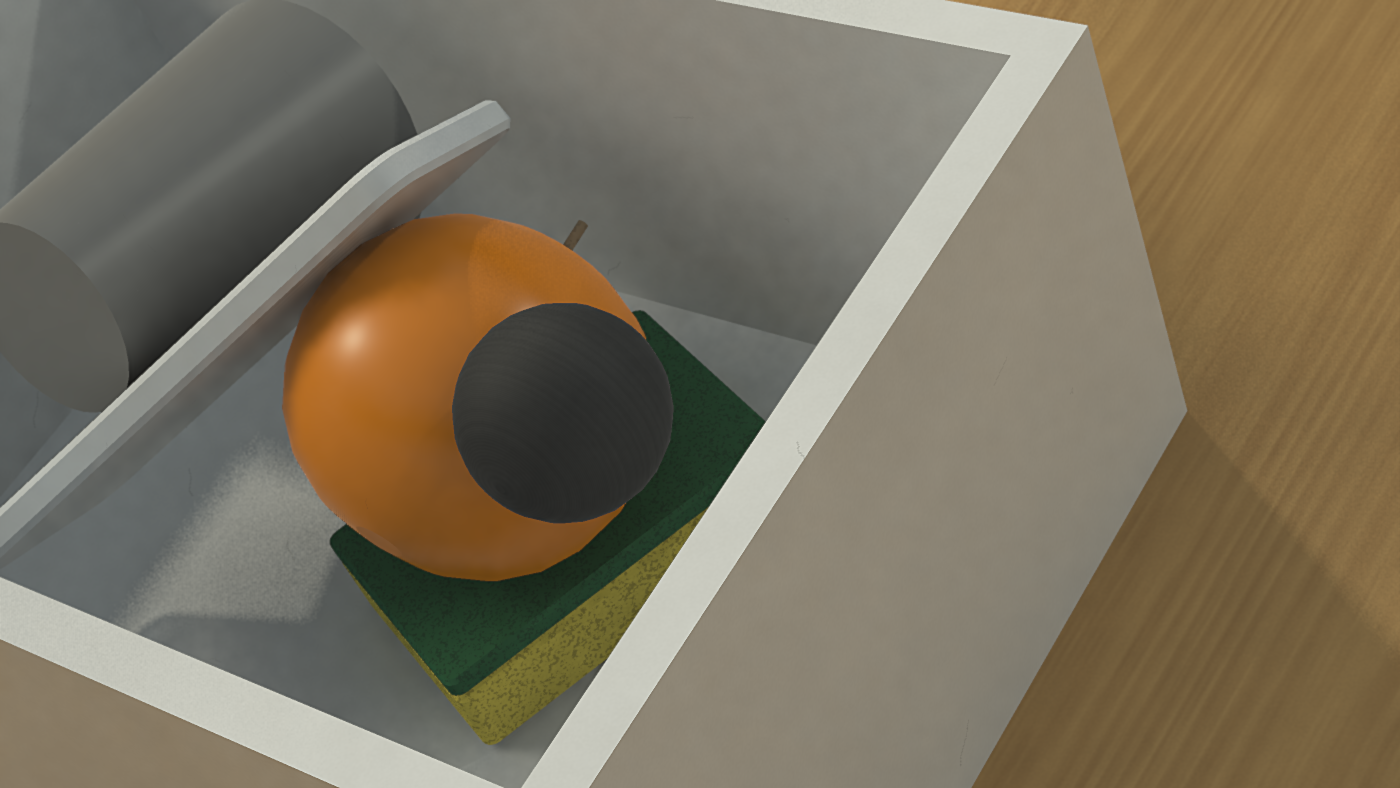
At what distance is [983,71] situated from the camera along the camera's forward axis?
503 mm

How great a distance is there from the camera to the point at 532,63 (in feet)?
1.943

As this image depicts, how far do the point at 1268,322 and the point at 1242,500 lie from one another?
0.051m

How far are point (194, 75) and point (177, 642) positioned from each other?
14.4cm

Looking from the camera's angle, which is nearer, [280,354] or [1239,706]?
[1239,706]

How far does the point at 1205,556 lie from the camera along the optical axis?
553 millimetres

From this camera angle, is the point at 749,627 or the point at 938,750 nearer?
the point at 749,627

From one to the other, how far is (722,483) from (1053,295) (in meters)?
0.098

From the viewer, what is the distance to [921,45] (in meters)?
0.508

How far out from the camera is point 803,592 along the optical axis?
0.456m

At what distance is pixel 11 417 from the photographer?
0.676m

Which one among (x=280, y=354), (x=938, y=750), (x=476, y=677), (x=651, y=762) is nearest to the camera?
(x=651, y=762)

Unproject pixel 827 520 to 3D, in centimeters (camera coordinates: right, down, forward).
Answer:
(2.3, 2.3, 45.7)

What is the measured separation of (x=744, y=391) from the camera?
2.038 feet

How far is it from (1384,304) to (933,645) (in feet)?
0.502

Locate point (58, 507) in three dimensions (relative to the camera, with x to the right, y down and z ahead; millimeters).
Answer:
(-141, 25, 559)

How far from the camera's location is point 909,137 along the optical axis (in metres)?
0.534
